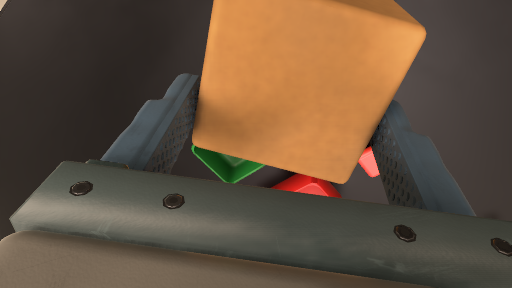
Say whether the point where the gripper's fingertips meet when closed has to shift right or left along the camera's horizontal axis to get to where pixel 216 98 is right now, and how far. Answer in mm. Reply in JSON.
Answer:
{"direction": "left", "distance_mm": 31}

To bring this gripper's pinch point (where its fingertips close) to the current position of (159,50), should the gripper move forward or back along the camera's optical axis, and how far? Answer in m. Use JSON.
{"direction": "forward", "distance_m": 0.185}

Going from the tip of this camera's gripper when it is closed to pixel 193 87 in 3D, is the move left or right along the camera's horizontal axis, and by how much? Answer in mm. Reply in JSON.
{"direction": "left", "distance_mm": 42}

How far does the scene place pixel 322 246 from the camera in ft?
0.217

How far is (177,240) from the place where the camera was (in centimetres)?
6.4

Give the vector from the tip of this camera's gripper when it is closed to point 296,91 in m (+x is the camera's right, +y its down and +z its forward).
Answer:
(0.002, -0.002, -0.025)

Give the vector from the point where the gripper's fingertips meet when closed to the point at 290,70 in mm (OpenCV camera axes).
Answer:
(-1, -10, -30)

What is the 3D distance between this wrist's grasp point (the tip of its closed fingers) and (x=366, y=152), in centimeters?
24.8

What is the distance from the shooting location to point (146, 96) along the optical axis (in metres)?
0.381

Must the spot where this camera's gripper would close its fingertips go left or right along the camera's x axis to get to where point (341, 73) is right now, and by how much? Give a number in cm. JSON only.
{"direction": "right", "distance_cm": 1.9}

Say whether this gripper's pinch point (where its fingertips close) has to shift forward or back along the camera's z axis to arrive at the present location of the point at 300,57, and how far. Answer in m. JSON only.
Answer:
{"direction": "back", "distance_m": 0.033}

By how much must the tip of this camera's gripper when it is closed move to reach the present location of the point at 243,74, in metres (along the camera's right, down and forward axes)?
(-0.019, -0.009, -0.027)

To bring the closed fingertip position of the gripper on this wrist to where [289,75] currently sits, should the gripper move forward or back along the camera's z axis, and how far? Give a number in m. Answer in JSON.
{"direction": "back", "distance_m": 0.029}

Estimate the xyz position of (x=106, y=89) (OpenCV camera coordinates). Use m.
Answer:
(-0.172, -0.063, 0.381)

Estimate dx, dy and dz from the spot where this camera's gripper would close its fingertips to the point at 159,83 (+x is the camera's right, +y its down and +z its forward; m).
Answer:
(-0.122, -0.048, 0.207)

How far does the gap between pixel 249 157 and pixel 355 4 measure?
0.080 metres

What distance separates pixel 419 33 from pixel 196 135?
101mm

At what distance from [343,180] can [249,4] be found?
0.301ft

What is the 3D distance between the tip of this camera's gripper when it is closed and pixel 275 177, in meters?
0.275

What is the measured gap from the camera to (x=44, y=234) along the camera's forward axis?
0.206 feet
